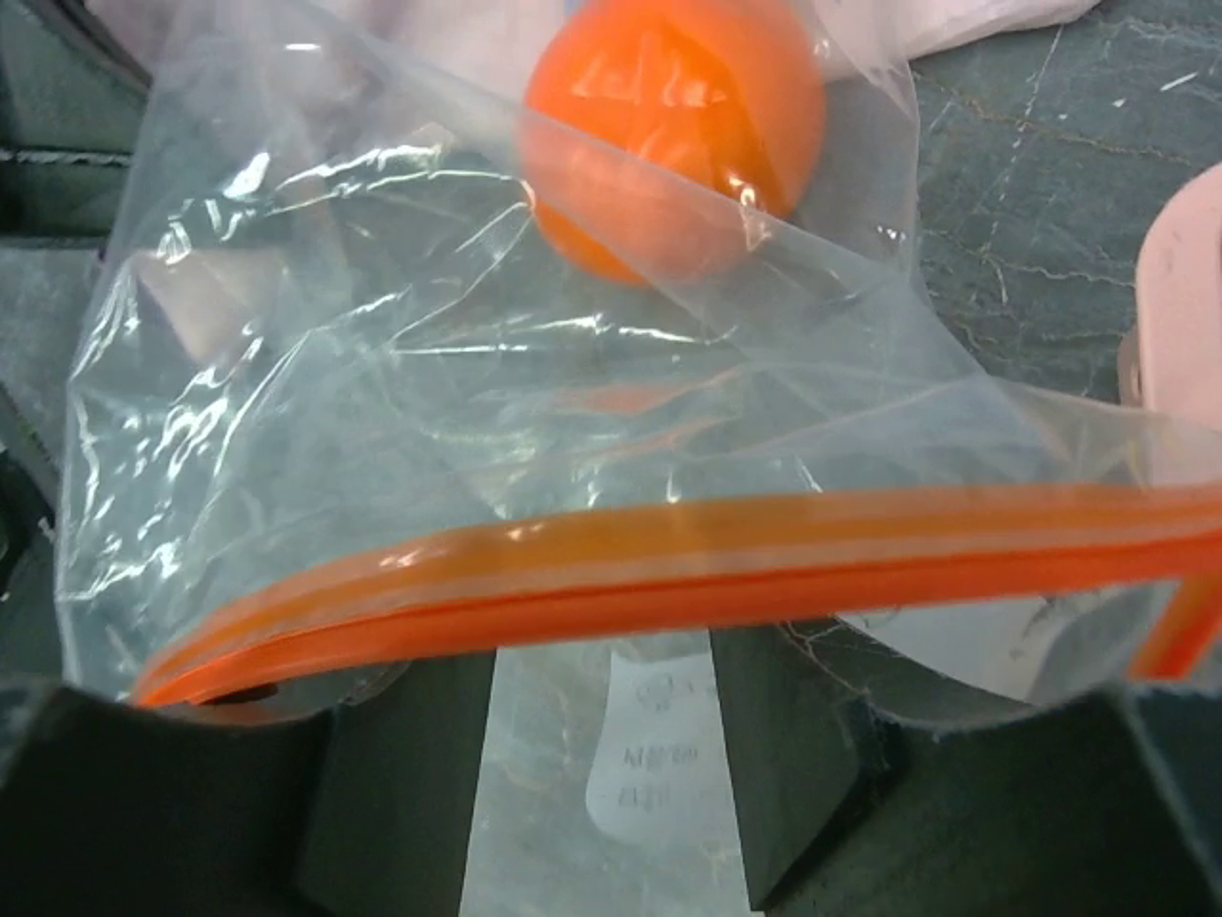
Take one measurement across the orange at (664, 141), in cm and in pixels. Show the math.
Actual size ≈ 8.3 cm
Edges: (522, 141), (821, 141)
Size in pixels = 821 - 522 = 299 px
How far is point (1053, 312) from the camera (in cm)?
19.3
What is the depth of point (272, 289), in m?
0.275
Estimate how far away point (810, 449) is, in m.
0.215
